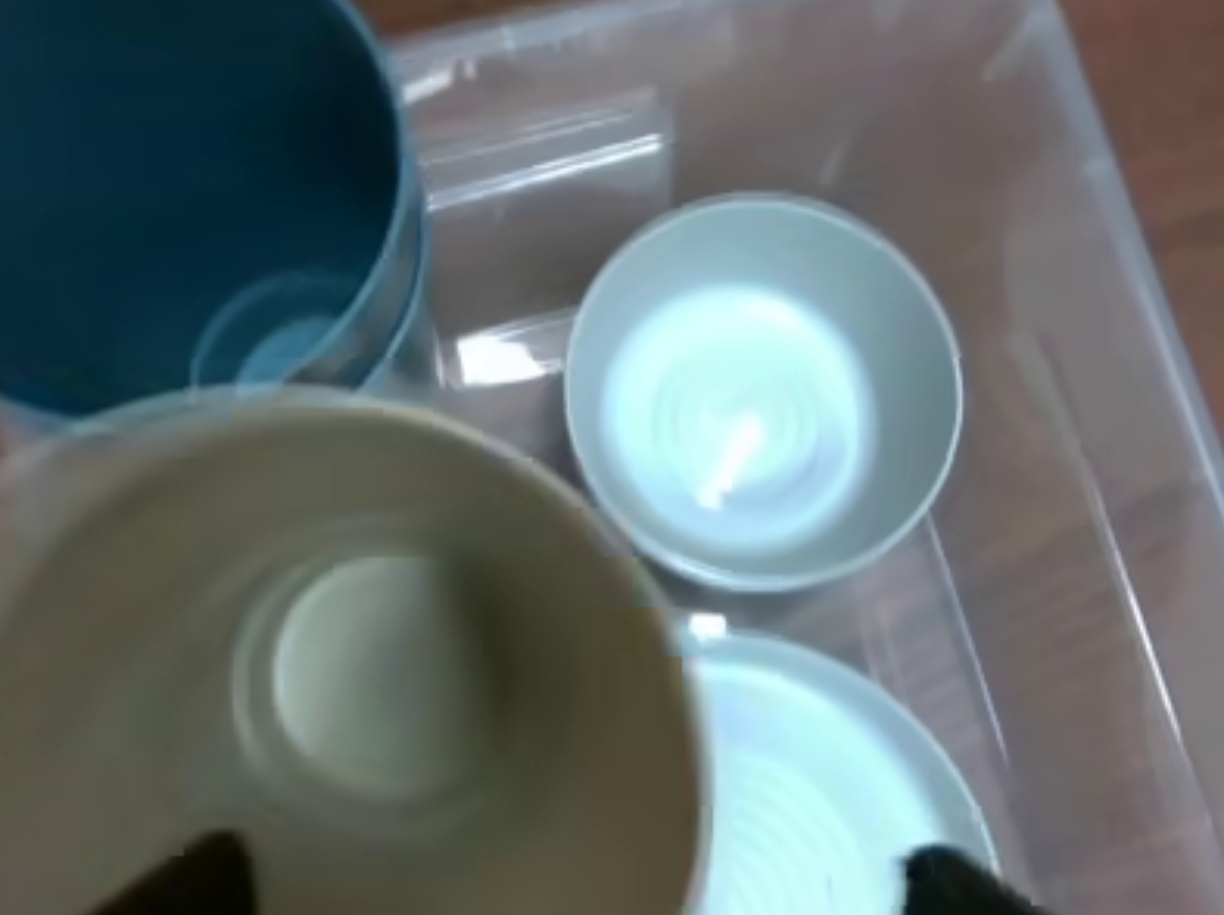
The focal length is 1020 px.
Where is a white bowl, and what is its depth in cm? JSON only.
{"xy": [764, 393], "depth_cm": 34.7}
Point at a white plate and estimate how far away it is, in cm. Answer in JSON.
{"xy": [851, 816], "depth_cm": 33.7}
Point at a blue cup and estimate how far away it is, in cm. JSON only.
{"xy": [135, 191], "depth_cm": 22.0}
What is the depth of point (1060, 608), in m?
0.315
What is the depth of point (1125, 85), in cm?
40.6
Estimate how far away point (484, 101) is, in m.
0.258
